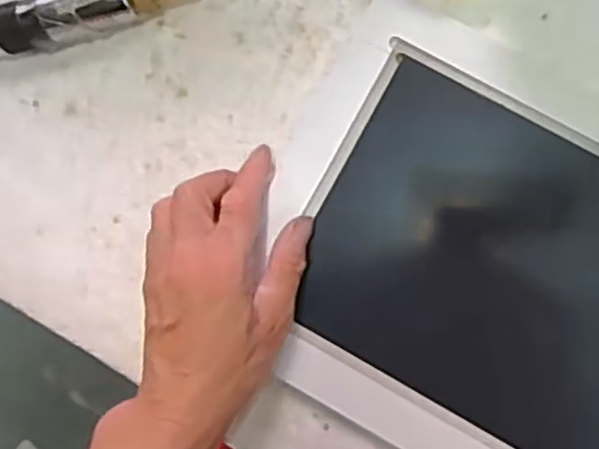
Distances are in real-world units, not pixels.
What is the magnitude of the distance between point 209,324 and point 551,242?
217 mm

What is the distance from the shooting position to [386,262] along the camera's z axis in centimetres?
46.1

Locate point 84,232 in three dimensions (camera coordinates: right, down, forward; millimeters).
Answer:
(-141, 4, 505)

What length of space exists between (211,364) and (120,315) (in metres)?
0.125

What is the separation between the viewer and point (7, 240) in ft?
1.674

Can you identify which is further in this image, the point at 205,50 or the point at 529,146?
the point at 205,50

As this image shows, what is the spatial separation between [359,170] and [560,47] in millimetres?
156

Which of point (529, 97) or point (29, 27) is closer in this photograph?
point (529, 97)

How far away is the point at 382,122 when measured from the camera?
1.499ft

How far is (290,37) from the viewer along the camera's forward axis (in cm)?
48.0

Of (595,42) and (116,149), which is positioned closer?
(595,42)

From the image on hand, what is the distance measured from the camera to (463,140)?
1.461 ft

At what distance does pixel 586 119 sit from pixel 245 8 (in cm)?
24.1

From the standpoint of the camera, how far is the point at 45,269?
513 millimetres

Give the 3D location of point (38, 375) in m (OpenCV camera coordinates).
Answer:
(-0.476, 0.278, 1.444)

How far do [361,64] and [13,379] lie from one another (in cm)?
115.4

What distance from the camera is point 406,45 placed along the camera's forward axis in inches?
17.74

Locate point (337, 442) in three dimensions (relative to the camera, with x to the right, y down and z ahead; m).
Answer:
(0.027, 0.141, 0.473)

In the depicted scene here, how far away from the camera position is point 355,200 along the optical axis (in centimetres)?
46.1

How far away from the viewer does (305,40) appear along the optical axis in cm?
47.7

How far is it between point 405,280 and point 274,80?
161 millimetres
